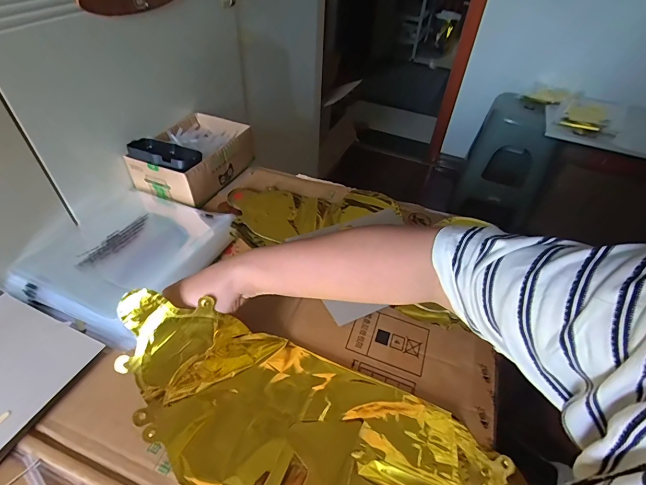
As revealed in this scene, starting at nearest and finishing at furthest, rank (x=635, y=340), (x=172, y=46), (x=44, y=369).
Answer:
(x=635, y=340) → (x=44, y=369) → (x=172, y=46)

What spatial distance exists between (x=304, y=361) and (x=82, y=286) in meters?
0.295

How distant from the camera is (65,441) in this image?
334 mm

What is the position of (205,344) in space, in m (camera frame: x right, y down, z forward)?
(-0.118, 0.102, 0.354)

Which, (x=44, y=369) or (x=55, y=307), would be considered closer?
(x=44, y=369)

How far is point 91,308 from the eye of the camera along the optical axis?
415 mm

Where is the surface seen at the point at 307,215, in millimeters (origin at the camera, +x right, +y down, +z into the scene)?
(-26, -45, 583)

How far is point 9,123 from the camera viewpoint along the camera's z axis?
1.913 feet

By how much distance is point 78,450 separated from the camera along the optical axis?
0.328 m

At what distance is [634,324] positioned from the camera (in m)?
0.210

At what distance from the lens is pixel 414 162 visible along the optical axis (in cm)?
229.2

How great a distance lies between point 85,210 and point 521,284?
1.967 feet

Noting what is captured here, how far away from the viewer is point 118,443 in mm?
334

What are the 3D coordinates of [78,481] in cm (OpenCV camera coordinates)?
(-21.6, 21.1, 31.2)

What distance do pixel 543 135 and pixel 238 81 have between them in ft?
5.267

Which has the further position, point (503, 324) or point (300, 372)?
point (300, 372)

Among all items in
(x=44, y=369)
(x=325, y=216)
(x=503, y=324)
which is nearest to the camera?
(x=503, y=324)

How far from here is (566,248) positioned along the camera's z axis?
0.274 meters

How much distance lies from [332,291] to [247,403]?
0.469ft

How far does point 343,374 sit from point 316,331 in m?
0.062

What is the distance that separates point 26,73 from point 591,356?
82.1 cm

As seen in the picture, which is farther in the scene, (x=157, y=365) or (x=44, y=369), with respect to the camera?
(x=44, y=369)

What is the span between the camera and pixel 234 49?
745 millimetres
